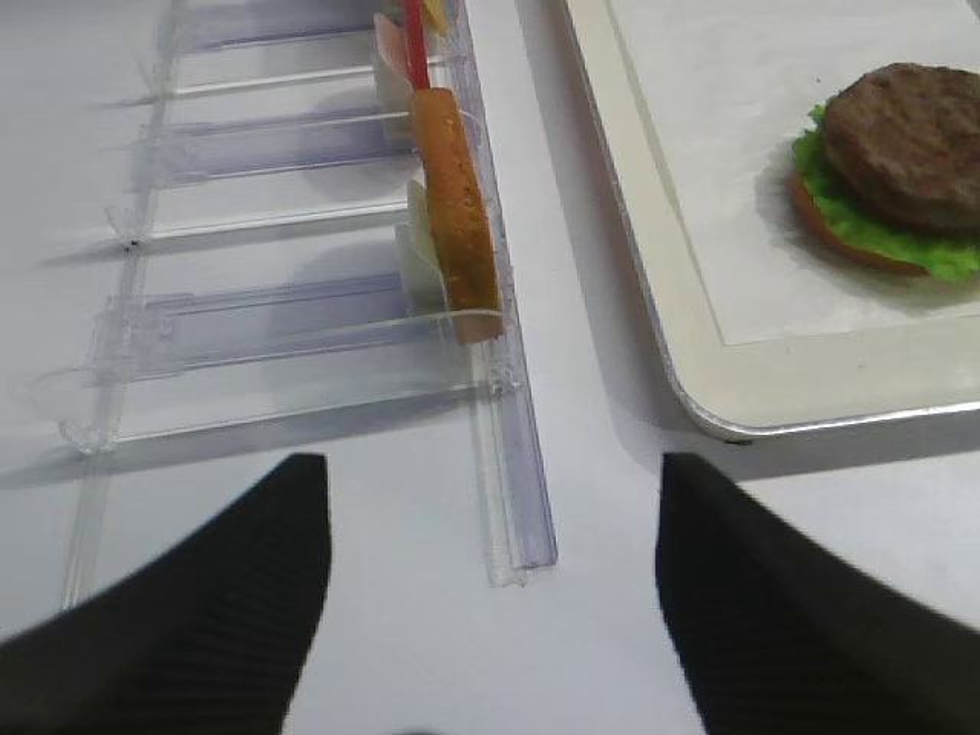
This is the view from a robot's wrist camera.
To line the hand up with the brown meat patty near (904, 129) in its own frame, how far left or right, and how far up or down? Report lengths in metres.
It's 0.190 metres right and 0.031 metres up.
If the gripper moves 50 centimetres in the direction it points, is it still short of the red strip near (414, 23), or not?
no
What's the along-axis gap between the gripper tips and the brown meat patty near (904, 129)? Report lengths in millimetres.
It's 251 millimetres.
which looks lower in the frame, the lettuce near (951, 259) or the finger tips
The finger tips are lower in the frame.
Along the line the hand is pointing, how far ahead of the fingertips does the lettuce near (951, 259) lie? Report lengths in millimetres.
Close to 216 millimetres.
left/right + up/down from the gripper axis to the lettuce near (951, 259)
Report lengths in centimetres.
It's 20.3 centimetres right and 2.1 centimetres down in the gripper's frame.
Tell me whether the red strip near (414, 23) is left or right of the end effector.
Looks like left.
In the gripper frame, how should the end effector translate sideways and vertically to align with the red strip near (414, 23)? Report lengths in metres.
It's 0.034 metres left and 0.076 metres up.
